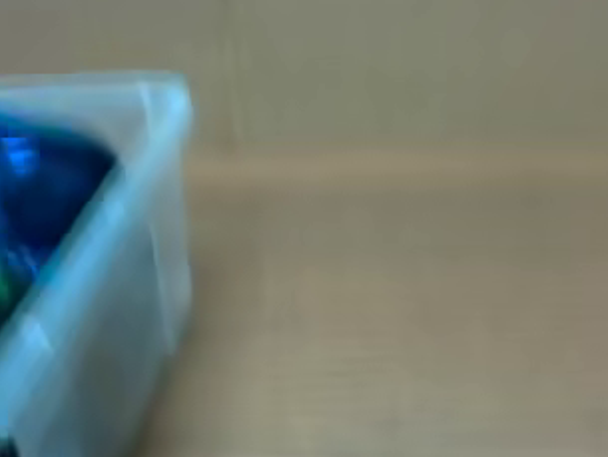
Length of the straight line joining the surface at column 4, row 400 and the spot @ column 487, row 2? In cm, please. Just the number.
51.9
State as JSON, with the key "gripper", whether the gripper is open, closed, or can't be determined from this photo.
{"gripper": "can't be determined"}
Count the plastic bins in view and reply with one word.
One
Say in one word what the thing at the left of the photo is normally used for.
Storage
